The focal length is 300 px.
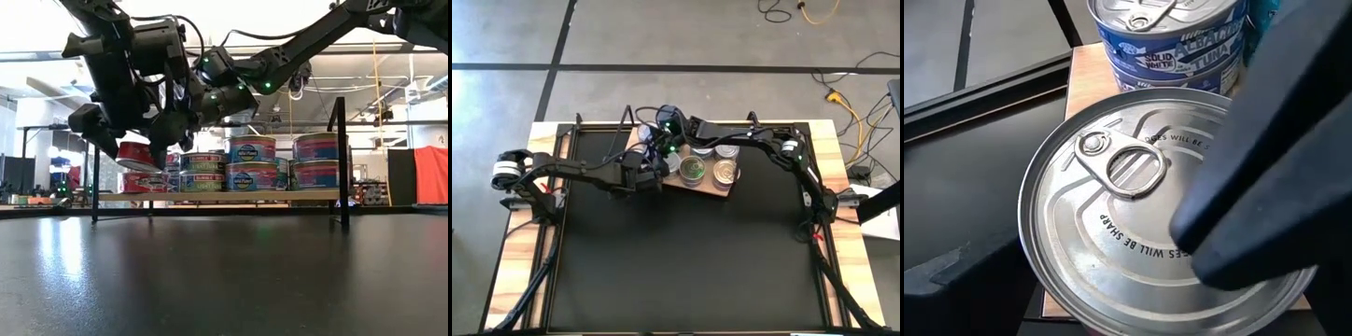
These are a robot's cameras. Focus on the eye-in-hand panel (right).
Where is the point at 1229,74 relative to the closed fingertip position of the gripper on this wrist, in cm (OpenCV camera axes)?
(5.2, -8.1, 8.6)

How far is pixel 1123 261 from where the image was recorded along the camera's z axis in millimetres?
86

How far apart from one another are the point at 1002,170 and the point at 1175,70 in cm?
17.0

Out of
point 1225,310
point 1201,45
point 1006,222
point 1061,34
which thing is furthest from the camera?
point 1061,34

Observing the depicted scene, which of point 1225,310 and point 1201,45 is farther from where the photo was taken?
point 1201,45

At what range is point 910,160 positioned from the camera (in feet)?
0.97

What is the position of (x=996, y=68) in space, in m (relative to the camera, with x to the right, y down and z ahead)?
(-0.733, -0.557, 1.714)

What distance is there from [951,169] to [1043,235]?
0.754 ft

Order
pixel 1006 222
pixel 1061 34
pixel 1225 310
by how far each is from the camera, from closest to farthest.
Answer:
pixel 1225 310, pixel 1006 222, pixel 1061 34

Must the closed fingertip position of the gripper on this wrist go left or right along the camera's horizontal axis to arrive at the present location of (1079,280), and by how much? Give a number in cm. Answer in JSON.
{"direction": "left", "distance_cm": 2.7}

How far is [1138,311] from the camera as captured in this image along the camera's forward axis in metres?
0.08

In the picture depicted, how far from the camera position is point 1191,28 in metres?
0.16

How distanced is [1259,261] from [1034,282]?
7.5 centimetres

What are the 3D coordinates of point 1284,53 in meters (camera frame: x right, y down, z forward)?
(0.020, -0.015, 0.038)

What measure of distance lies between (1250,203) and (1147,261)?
51mm

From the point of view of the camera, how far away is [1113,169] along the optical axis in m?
0.10

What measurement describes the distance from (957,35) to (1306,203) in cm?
239.7

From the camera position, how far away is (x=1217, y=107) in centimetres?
10.5

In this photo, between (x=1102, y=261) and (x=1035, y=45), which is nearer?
(x=1102, y=261)

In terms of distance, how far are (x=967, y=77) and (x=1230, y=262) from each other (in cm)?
201.3

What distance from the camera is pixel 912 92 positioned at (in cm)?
179.0

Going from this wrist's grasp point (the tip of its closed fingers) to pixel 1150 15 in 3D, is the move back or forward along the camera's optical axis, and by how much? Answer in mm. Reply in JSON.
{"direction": "forward", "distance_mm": 57}

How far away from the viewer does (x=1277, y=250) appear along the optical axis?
37mm

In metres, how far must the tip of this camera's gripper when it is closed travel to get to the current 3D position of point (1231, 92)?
0.14

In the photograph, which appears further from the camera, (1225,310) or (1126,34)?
(1126,34)

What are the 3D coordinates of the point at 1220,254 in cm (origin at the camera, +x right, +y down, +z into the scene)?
(1.3, 1.2, 4.0)

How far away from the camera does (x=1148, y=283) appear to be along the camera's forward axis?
3.21 inches
